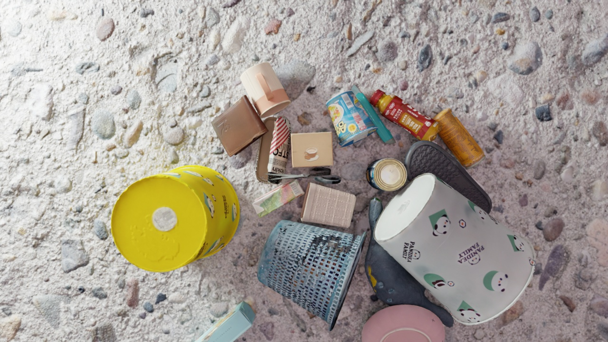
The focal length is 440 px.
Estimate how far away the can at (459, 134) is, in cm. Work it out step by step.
Opposite edges: (437, 113), (476, 164)
Actual span ≈ 15.1 cm
Apparent span = √((476 - 437)² + (164 - 113)²) = 64 px
Distance = focal length × actual span / apparent span = 440 × 15.1 / 64 = 103.8 cm
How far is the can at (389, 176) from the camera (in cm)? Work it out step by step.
Opposite edges: (365, 174), (407, 174)
Actual span ≈ 9.6 cm
Apparent span = 407 - 365 = 42 px
Distance = focal length × actual span / apparent span = 440 × 9.6 / 42 = 100.6 cm
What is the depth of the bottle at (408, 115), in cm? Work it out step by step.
Opposite edges: (371, 95), (436, 136)
Actual span ≈ 18.0 cm
Apparent span = √((436 - 371)² + (136 - 95)²) = 77 px
Distance = focal length × actual span / apparent span = 440 × 18.0 / 77 = 102.9 cm
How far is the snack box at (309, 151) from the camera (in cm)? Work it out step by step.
Opposite edges: (290, 149), (332, 149)
Actual span ≈ 9.8 cm
Apparent span = 332 - 290 = 42 px
Distance = focal length × actual span / apparent span = 440 × 9.8 / 42 = 102.7 cm
